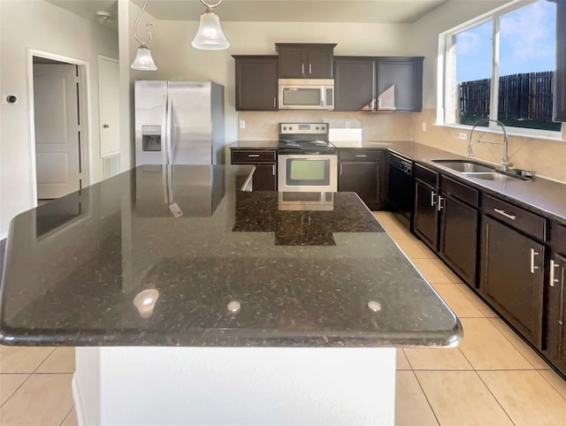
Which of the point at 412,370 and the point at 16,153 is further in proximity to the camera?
the point at 16,153

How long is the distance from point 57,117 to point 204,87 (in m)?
2.77

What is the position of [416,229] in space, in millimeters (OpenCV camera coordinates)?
(1300, 160, 4719)

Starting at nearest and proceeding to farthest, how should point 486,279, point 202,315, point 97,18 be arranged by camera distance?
point 202,315
point 486,279
point 97,18

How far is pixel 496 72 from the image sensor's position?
13.8ft

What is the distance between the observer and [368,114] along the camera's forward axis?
6.40m

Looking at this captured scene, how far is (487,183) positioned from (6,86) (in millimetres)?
4661

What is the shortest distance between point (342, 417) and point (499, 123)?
3166mm

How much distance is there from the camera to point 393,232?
5.13 metres

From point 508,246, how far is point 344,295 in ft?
6.61

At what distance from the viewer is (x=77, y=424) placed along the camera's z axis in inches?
77.8

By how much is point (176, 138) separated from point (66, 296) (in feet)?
14.8

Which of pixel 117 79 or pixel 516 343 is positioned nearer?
pixel 516 343

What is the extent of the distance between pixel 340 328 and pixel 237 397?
39cm

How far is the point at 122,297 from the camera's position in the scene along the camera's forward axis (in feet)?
3.44

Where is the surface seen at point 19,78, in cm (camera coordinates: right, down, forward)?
(-279, -143, 513)

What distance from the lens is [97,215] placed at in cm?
188

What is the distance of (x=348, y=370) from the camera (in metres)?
1.14

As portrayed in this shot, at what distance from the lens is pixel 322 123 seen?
20.7ft

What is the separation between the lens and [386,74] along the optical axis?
5.96 metres

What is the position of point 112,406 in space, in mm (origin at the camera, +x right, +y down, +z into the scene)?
(-405, 462, 1148)

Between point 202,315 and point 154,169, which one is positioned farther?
point 154,169

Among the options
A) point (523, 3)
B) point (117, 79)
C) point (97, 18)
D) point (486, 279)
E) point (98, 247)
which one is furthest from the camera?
point (117, 79)
